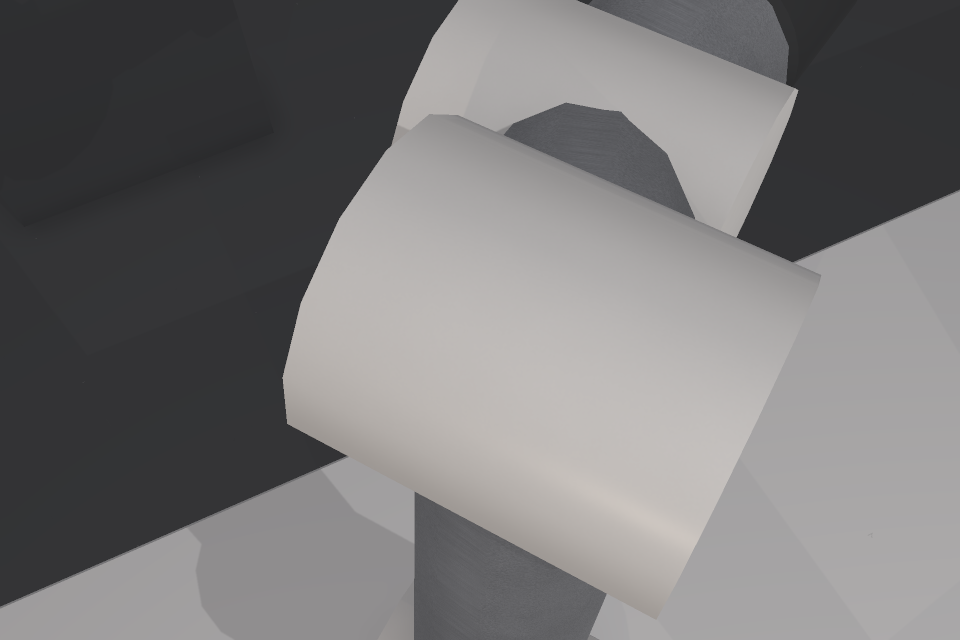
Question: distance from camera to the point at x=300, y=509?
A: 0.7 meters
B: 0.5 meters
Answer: A

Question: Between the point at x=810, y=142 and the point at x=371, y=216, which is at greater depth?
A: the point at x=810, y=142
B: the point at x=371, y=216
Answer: A

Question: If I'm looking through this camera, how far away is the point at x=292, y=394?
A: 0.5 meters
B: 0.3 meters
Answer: B

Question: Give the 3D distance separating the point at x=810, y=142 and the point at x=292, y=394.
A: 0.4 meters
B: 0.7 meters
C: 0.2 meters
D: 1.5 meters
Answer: D

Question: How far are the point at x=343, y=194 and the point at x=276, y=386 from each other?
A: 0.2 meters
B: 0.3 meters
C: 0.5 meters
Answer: B

